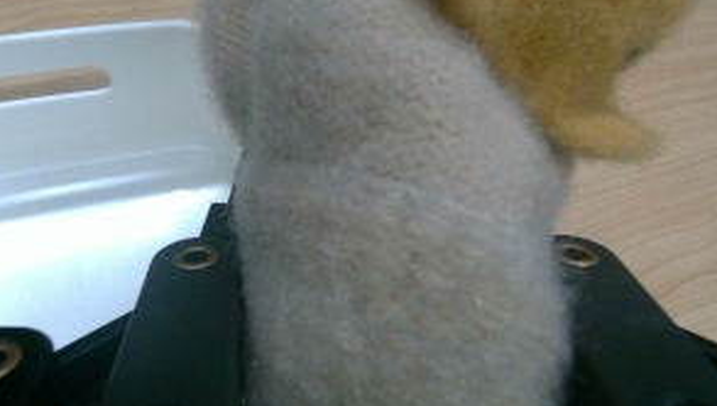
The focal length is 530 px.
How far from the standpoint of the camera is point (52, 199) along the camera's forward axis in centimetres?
26.4

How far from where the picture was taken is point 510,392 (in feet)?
0.21

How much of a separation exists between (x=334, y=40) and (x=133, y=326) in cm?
4.4

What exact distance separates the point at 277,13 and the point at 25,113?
0.22 metres

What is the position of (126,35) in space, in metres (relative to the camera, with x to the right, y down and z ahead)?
(-0.098, -0.070, 0.213)

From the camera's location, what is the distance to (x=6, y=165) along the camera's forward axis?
25.7cm

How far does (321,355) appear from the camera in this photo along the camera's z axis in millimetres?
64

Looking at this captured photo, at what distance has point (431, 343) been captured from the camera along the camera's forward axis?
6.3cm

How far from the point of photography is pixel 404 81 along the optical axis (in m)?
0.06

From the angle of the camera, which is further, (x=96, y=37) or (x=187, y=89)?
(x=187, y=89)

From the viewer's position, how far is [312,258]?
6.6 cm

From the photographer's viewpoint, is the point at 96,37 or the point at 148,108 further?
the point at 148,108

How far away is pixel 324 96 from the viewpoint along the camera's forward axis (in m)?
0.07

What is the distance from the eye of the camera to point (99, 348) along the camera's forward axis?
0.07 m

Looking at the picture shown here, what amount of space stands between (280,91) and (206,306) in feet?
0.10

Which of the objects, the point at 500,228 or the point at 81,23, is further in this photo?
the point at 81,23

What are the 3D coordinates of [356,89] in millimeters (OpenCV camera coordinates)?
(0, -14, 65)

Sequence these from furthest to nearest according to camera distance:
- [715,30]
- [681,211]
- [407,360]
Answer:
[715,30] > [681,211] > [407,360]

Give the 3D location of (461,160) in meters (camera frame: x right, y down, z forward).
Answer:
(0.012, -0.005, 0.065)

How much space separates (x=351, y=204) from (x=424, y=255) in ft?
0.04

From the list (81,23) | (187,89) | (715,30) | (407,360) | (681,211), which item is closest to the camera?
(407,360)

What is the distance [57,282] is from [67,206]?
0.130 feet

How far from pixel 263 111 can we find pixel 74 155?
0.790 ft
